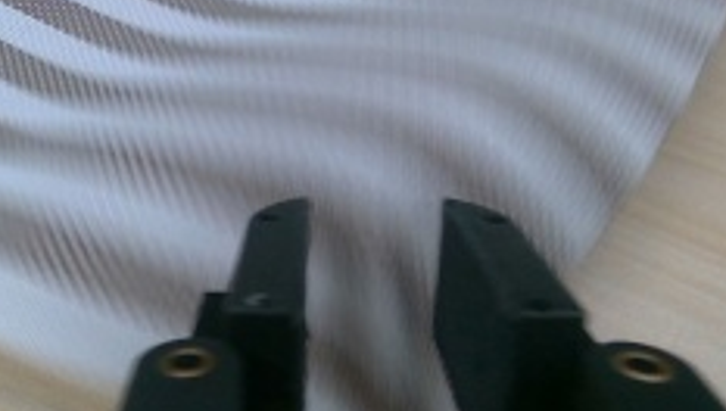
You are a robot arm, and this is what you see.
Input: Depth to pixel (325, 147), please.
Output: 16.4 centimeters
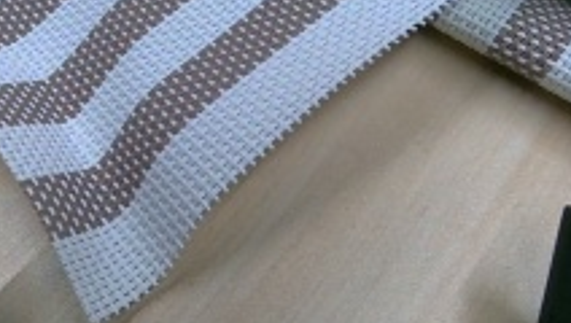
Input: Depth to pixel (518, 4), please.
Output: 12.5 centimeters
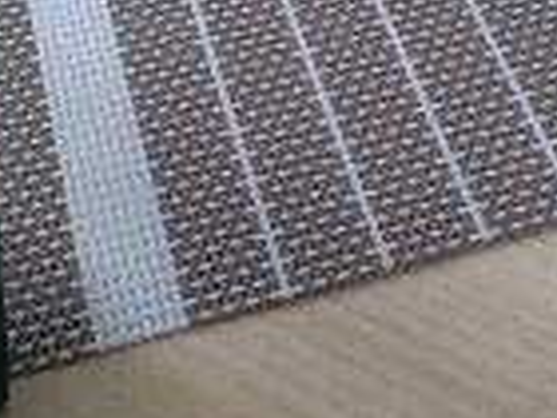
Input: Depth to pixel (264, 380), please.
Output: 10.2 centimeters
